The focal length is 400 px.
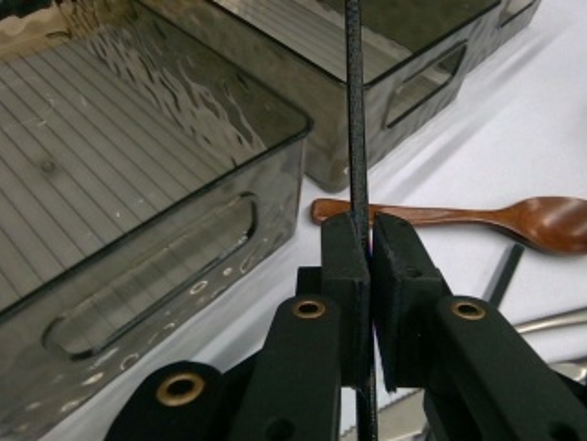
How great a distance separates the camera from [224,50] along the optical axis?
0.230m

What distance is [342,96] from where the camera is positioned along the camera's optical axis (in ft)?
0.603

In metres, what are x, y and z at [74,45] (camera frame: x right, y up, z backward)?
(-0.161, 0.130, -0.308)

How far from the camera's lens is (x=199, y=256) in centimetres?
16.9

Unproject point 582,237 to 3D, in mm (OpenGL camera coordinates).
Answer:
(165, -10, -212)

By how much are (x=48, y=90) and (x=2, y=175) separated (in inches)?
2.92

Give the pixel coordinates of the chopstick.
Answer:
[356, 111]

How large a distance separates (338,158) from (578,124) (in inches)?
8.68

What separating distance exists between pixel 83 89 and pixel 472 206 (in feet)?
0.883

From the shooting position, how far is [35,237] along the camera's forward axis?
215 mm

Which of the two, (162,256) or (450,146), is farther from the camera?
(450,146)

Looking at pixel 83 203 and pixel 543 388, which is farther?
pixel 83 203

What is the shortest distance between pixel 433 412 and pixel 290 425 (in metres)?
0.036

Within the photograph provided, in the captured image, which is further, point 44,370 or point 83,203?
point 83,203

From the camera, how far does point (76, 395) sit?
0.161 meters

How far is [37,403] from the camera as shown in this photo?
0.145 metres

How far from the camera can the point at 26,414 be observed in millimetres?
145

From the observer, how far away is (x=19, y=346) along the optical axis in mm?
121
